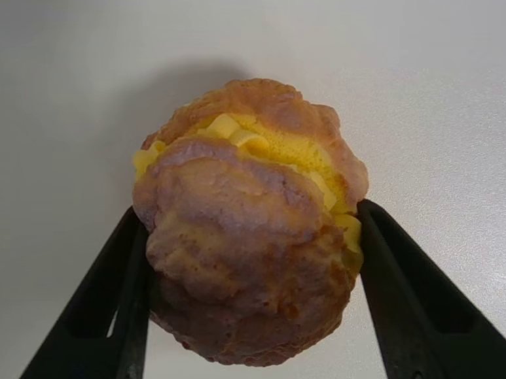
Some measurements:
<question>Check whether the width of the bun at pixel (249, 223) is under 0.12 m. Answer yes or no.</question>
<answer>Yes.</answer>
